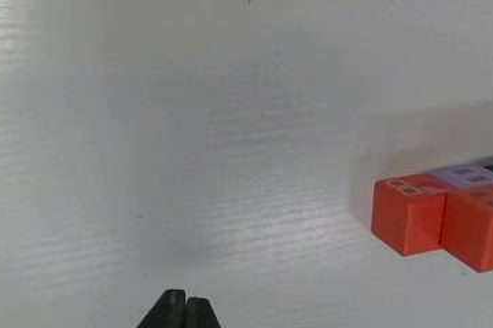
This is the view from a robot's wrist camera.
How far must the jaws travel forward to reach the level of the orange block at (490, 232) in centimeters? Format: JSON
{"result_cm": 7.0}
Tell me the gap between the fingertips and the purple block at (467, 177). Use centimeters. Format: JSON
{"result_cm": 18.7}
Which side of the fingers is the orange block at (490, 232) on, and how far over in centimeters? Format: JSON Positive means right.
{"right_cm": 12.8}
